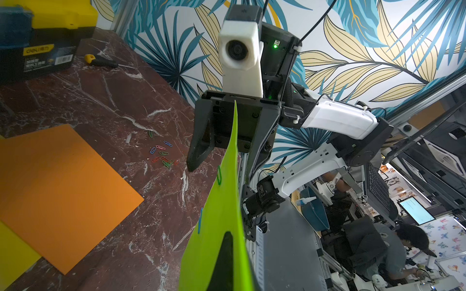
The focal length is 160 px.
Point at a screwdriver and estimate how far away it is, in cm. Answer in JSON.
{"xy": [100, 60], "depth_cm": 46.6}
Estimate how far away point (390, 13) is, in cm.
52.6
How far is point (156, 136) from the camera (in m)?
0.487
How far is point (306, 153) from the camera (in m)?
0.813
